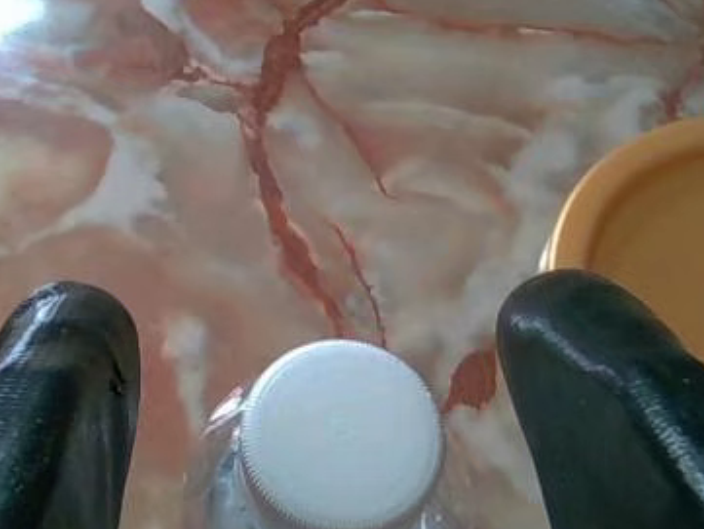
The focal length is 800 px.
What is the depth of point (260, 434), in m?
0.111
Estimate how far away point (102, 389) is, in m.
0.087
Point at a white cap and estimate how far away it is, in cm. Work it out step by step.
Location: (342, 436)
Opposite edges: (240, 447), (441, 447)
Size in pixels = 441 - 240 = 201 px
Physical size ≈ 2.7 cm
Distance from the camera = focal length · physical size / size in pixels = 800 · 2.7 / 201 = 10.7 cm
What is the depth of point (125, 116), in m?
0.322
